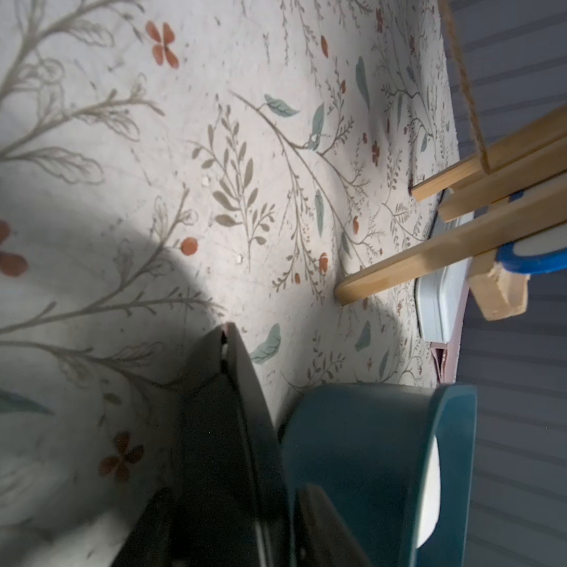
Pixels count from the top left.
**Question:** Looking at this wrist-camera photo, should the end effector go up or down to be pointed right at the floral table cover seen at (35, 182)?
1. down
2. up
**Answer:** 2. up

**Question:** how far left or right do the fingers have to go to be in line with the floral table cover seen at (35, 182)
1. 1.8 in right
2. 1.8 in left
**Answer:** 2. 1.8 in left

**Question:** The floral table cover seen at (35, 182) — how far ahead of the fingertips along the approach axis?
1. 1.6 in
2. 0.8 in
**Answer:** 2. 0.8 in

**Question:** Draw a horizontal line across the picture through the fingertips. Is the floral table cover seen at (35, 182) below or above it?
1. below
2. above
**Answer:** 2. above

